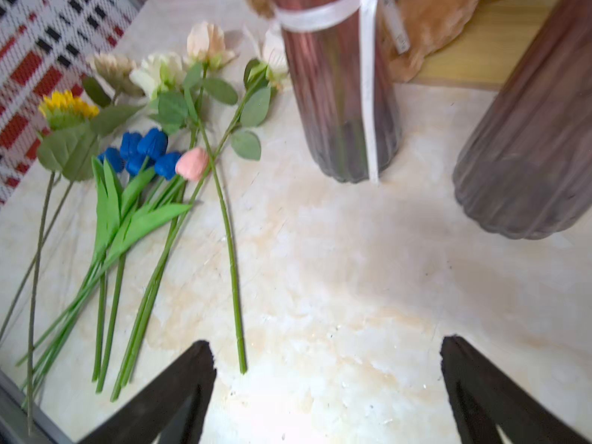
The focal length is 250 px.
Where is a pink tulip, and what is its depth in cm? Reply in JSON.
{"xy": [192, 164], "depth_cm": 33.6}
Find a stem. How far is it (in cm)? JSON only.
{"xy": [121, 260], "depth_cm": 34.3}
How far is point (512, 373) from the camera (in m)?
0.20
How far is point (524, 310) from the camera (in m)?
0.21
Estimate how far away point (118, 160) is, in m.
0.41
